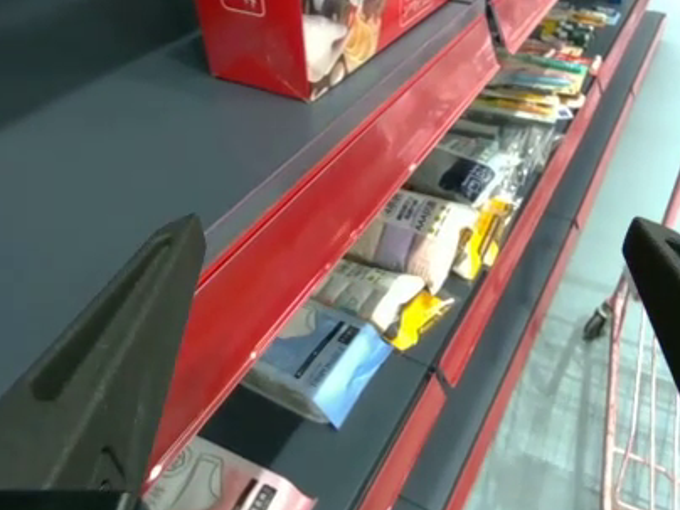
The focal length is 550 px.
I want to know how far pixel 600,369 is from the red box at 327,7. -> approx. 1219 millimeters
Find the depth of the grey top shelf at 39,199. -> approx. 242 millimeters
If I'm looking through this camera, how far away is the red box at 327,7? -> approx. 257 millimeters
camera to pixel 574,93 distance pls -> approx. 1083 millimeters
Could you estimate how far pixel 600,369 is from the camera? -> approx. 1246 millimeters
